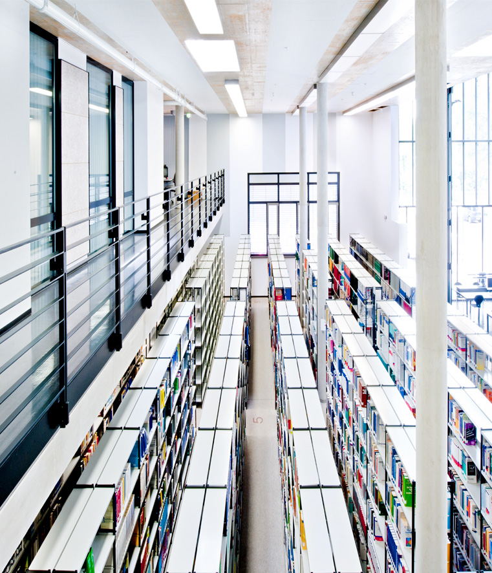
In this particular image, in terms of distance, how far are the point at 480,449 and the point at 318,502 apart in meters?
1.50

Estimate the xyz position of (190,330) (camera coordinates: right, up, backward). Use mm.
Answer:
(-588, -461, -5559)

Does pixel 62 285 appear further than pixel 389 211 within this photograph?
No

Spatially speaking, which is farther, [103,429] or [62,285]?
[103,429]

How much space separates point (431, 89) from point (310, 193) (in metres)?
10.4

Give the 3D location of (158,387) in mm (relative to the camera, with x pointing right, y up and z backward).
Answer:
(-633, -724, -3785)

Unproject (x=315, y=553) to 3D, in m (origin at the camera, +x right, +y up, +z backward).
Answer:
(0.34, -1.28, -2.53)

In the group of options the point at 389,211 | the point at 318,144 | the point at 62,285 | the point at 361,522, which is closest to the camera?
the point at 62,285

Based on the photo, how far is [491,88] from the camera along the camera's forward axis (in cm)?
1097

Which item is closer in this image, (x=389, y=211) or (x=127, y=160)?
(x=127, y=160)

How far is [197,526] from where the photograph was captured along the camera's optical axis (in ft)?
9.14

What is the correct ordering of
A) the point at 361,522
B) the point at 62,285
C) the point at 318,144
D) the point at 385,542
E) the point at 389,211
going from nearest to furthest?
the point at 62,285, the point at 385,542, the point at 361,522, the point at 318,144, the point at 389,211

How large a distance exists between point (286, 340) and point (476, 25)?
362 cm

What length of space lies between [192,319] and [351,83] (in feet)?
15.9

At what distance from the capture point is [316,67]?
6.75 metres

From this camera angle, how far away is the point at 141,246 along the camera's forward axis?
6.05 m

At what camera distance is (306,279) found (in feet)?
30.0

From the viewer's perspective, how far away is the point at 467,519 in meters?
3.81

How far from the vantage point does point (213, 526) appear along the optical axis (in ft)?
9.13

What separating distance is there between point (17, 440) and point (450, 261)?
25.6ft

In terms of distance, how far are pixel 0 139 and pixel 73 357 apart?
184cm

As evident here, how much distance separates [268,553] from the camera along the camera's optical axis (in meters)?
4.43

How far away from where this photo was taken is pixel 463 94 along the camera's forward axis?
1114cm
